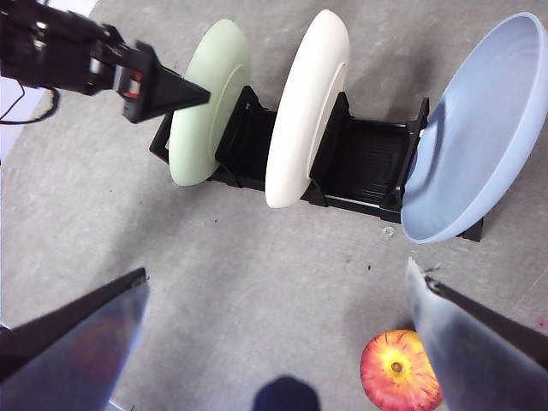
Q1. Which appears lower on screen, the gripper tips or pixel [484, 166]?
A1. the gripper tips

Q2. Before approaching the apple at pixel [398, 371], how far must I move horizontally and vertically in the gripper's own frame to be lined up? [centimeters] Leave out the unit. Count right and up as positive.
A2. [9.7, -17.1]

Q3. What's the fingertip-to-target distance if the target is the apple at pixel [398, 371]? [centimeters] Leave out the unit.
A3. 23.6

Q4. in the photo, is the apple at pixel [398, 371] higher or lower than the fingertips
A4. lower

